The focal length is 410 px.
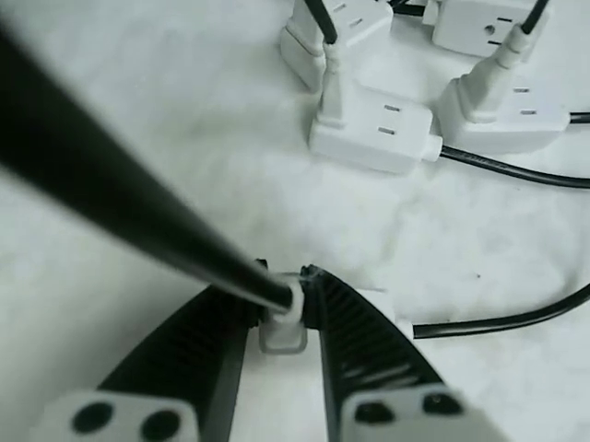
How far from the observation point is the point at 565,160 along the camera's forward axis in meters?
0.196

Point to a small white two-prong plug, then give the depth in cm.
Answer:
(281, 324), 12.2 cm

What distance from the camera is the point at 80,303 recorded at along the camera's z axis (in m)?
0.160

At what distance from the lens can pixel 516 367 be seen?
0.159m

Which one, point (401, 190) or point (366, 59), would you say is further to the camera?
point (366, 59)

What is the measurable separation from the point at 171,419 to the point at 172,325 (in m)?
0.033

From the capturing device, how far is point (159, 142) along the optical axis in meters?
0.189

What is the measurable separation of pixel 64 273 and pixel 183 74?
10.7 cm

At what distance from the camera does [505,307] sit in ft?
0.551

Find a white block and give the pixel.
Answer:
[383, 302]

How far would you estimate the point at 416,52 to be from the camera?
0.217m

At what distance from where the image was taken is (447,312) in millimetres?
166

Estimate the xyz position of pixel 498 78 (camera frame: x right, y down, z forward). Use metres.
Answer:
(0.075, -0.055, 0.161)

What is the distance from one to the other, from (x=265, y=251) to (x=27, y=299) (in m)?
0.092

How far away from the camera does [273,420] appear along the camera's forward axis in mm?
148

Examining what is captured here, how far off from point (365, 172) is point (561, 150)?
96 millimetres

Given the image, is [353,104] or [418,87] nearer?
[353,104]

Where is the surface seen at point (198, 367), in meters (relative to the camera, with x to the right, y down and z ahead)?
(-0.022, 0.031, 0.088)

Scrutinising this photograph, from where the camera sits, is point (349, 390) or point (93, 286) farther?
point (93, 286)
